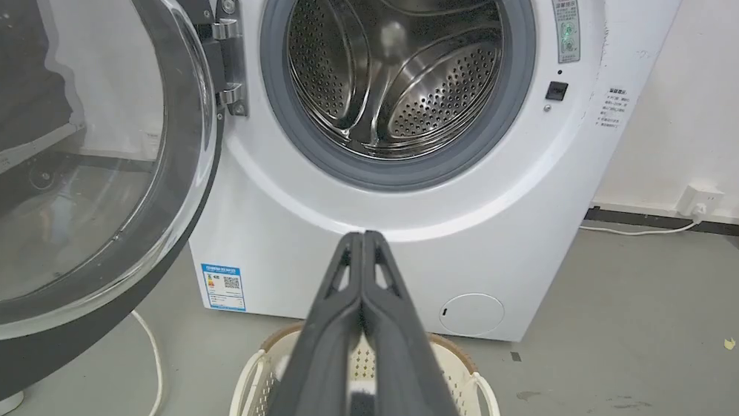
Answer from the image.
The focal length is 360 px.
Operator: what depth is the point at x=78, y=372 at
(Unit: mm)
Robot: approx. 576 mm
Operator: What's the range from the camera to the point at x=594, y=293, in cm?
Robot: approx. 85.0 cm
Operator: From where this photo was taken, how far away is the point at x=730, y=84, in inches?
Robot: approx. 35.4 in
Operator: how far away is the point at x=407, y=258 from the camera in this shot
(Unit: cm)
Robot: approx. 57.9 cm
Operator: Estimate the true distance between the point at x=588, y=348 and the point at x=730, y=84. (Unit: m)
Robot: approx. 0.806 m
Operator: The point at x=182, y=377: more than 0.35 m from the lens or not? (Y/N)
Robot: Y
